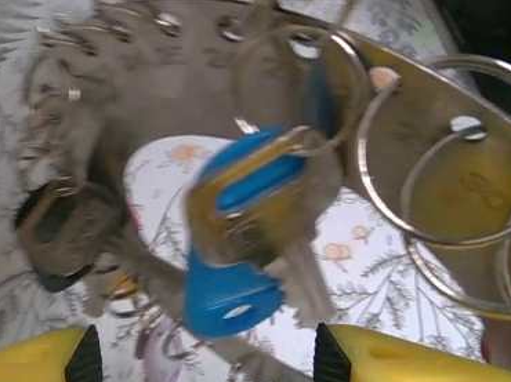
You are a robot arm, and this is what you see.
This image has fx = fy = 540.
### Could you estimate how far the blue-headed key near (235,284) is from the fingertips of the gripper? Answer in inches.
The blue-headed key near (235,284) is 0.5in away.

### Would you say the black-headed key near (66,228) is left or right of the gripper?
Hmm, left.

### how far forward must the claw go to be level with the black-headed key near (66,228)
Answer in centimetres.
I'd say 4.0cm.

